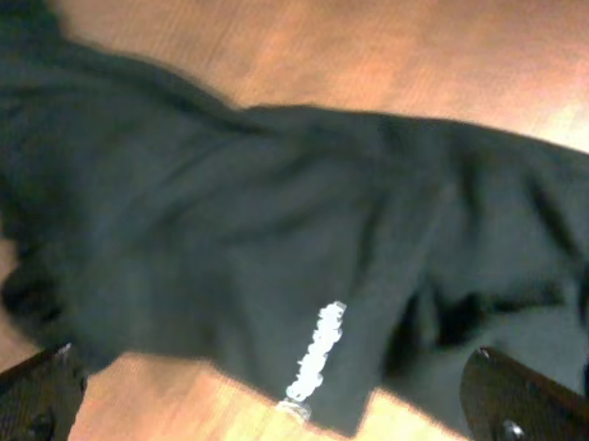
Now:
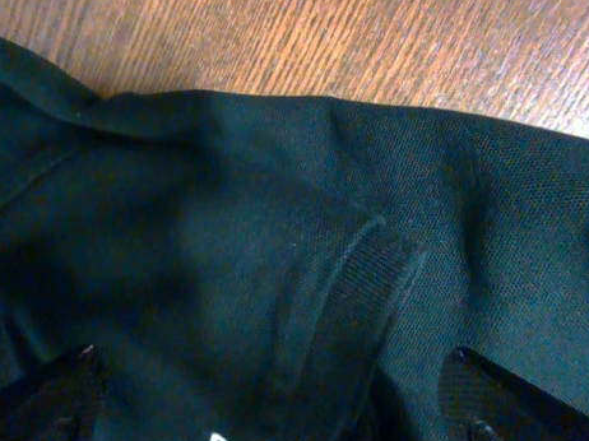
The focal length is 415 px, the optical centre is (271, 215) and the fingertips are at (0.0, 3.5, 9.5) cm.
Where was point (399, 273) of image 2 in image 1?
[436, 198]
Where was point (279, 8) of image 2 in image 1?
[349, 62]
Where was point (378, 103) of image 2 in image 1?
[410, 117]
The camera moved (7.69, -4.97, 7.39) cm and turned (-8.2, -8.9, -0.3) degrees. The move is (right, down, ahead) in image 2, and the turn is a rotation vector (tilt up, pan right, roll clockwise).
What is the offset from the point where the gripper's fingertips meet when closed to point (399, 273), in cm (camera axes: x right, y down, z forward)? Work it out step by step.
Same point in image 1: (436, 198)
Lens distortion: small
Corrected for the turn = (436, 198) rotated by (8.2, 8.9, 0.3) degrees = (520, 135)
Parallax in y = 135 − 273 = -138 px
Pixels from centre = 135 − 215 = -80 px
Depth = (focal length × move down − pixels from centre × move ahead) ÷ parallax = (415 × (-4.97) − (-80) × 7.39) ÷ (-138) = (-2062.55 − (-591.2)) ÷ (-138) = -1471.35 ÷ (-138) = 10.7 cm
Right of the camera = (x − centre x) × depth ÷ focal length = (399 − 271) × 10.7 ÷ 415 = 3.3 cm
Down from the camera = (y − centre y) × depth ÷ focal length = (273 − 215) × 10.7 ÷ 415 = 1.5 cm
From the fingertips = (right, down, depth) − fingertips = (3.3, 1.5, 10.7) − (0.0, 3.5, 9.5) = (3.3, -2.0, 1.2) cm
If I closed now, would that point be between the fingertips? no
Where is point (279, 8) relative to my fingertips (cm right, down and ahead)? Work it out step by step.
Same point in image 1: (349, 62)
Lens distortion: small
Corrected for the turn = (349, 62) rotated by (8.2, 8.9, 0.3) degrees = (428, -18)
Parallax in x = 428 − 279 = 149 px
Pixels from centre = 428 − 271 = 157 px
Depth = (focal length × move right − pixels from centre × move ahead) ÷ parallax = (415 × 7.69 − 157 × 7.39) ÷ 149 = (3191.35 − 1160.23) ÷ 149 = 2031.12 ÷ 149 = 13.6 cm
Right of the camera = (x − centre x) × depth ÷ focal length = (279 − 271) × 13.6 ÷ 415 = 0.3 cm
Down from the camera = (y − centre y) × depth ÷ focal length = (8 − 215) × 13.6 ÷ 415 = -6.8 cm
From the fingertips = (right, down, depth) − fingertips = (0.3, -6.8, 13.6) − (0.0, 3.5, 9.5) = (0.3, -10.3, 4.1) cm
If I closed now, would that point be between the fingertips? no
